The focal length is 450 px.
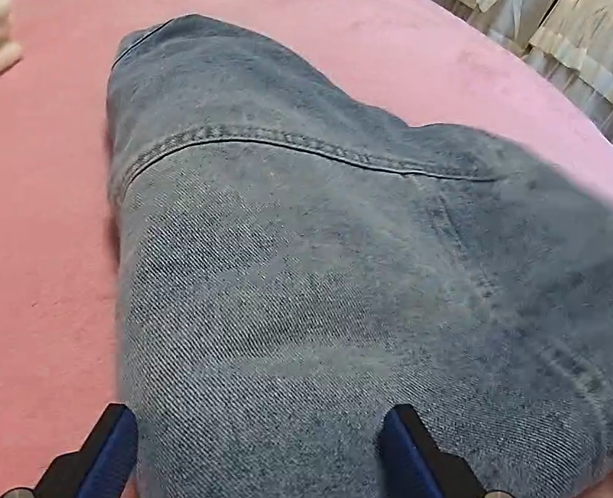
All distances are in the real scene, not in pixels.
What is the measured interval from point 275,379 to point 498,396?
0.083m

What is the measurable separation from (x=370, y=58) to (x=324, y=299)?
0.452 m

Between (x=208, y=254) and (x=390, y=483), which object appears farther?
(x=208, y=254)

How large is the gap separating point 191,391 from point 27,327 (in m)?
0.113

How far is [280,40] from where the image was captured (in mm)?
496

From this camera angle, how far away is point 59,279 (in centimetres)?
20.0

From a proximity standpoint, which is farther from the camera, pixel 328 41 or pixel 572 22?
pixel 572 22

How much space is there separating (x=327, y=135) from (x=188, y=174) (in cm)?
7.9

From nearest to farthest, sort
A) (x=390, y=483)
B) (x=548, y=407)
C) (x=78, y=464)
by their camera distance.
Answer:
1. (x=78, y=464)
2. (x=390, y=483)
3. (x=548, y=407)

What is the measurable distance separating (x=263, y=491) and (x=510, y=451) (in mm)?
87

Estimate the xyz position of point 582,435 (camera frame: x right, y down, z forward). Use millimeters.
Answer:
(107, 65, 136)

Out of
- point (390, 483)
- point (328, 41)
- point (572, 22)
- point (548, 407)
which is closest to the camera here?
point (390, 483)

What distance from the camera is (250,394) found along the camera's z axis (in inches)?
4.73

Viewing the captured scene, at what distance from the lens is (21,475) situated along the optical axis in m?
0.129

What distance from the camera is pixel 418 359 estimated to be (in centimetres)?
14.8

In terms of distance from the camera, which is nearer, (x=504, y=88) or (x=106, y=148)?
(x=106, y=148)

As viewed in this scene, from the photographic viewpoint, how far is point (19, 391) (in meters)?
0.154

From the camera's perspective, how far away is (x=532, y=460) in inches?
5.12

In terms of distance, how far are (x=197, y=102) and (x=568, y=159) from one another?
449mm

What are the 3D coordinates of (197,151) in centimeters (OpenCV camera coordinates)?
(-4.7, -4.3, 18.9)

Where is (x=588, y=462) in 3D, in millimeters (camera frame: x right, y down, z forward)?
(111, 76, 132)

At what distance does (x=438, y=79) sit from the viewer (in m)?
0.521

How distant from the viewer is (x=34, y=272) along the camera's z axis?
0.655 ft
